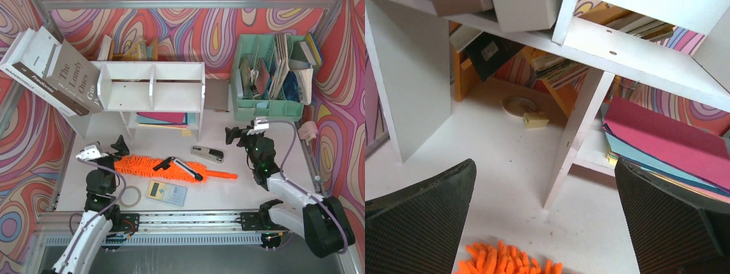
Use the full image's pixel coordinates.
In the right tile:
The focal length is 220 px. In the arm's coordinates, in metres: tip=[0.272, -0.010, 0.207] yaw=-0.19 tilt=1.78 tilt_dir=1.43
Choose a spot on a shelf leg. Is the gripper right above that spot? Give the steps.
Shelf leg: at (575, 131)
Going straight down, the gripper lands at: (511, 263)
Error right in the picture ≈ 0.049 m
Error up in the picture ≈ 0.112 m
Picture right, in the arm's axes = (cos(yaw), sin(yaw)) = (cos(-0.19), sin(-0.19)) = (0.982, -0.189)
Picture up, in the arm's axes = (-sin(yaw), cos(yaw)) = (0.189, 0.982)
Move = error right × picture right + error up × picture up = 0.049 × (0.982, -0.189) + 0.112 × (0.189, 0.982) = (0.069, 0.101) m
Target = tip + move = (0.272, -0.010) + (0.069, 0.101) = (0.341, 0.091) m
Length of the move = √(0.069² + 0.101²) = 0.122 m
Lined up (within 0.02 m)? 0.122 ≥ 0.02, so no
